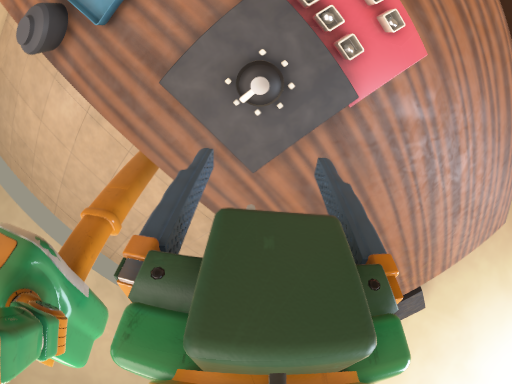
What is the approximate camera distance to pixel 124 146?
4.240 feet

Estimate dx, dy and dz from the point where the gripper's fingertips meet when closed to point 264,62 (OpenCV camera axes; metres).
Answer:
(0.004, -0.145, 0.079)

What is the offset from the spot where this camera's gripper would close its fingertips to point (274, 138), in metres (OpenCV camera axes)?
(0.022, -0.061, 0.165)

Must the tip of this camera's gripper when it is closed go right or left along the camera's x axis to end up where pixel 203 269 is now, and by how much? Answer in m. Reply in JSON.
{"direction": "left", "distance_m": 0.017}

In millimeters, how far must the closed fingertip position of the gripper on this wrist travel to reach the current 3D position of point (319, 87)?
193

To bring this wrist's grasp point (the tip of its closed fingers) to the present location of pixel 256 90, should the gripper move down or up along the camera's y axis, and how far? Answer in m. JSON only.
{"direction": "up", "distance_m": 0.106}

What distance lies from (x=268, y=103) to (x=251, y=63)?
0.197ft

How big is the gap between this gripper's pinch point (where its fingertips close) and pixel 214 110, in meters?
0.185

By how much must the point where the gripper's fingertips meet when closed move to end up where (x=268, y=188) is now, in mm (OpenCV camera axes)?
(19, 16, 281)

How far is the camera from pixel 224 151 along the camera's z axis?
0.399 meters

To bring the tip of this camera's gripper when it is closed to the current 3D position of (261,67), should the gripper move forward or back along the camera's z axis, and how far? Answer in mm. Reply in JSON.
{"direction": "forward", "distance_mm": 76}

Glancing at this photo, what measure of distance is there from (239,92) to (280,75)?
0.196ft

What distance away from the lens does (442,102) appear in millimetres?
307

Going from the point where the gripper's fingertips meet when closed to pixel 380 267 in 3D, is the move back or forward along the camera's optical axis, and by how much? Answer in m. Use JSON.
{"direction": "back", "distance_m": 0.104}

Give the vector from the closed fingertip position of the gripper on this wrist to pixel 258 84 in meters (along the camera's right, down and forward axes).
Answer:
(-0.004, -0.113, 0.083)

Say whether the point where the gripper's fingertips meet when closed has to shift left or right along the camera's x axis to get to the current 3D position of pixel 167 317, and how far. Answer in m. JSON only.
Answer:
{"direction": "left", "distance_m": 0.030}

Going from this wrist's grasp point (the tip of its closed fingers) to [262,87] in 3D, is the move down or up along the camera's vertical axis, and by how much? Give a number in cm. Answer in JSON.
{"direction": "up", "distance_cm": 11.0}

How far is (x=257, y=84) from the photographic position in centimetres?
25.0

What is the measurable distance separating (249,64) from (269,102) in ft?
0.194

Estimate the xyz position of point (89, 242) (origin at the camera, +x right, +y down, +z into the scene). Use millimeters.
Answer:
(-459, 139, 459)
